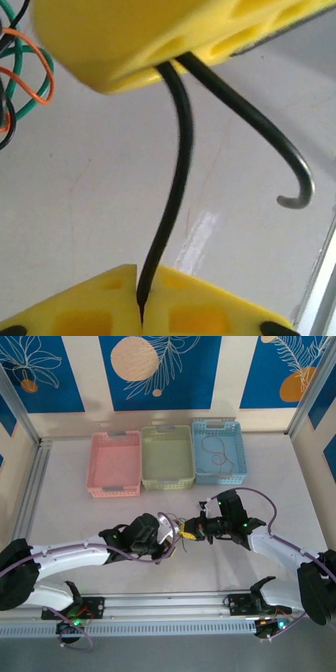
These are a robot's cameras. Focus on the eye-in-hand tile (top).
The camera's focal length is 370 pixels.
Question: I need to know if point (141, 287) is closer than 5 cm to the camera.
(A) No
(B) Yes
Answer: A

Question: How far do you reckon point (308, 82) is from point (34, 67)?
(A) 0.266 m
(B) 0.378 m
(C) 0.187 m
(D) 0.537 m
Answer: C

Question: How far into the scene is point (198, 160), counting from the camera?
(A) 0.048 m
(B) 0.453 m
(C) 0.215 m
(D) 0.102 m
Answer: C

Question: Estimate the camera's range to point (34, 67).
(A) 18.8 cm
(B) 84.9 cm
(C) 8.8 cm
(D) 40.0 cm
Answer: A

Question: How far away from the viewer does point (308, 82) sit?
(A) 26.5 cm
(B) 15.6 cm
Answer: A

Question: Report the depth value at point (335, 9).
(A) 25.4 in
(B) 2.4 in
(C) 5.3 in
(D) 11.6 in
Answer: D

